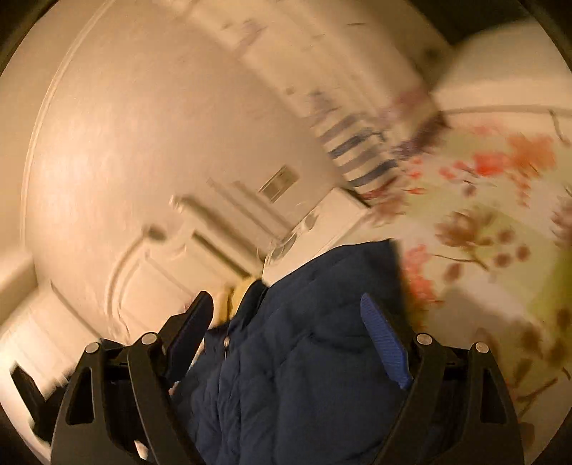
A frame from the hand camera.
[INFO] closer: the spot at (x=154, y=218) or the spot at (x=182, y=68): The spot at (x=182, y=68).
[INFO] the spot at (x=120, y=279) distance from lens: 1.161 metres.
[INFO] measured distance the spot at (x=196, y=152) to the spot at (x=154, y=218): 0.442 metres.
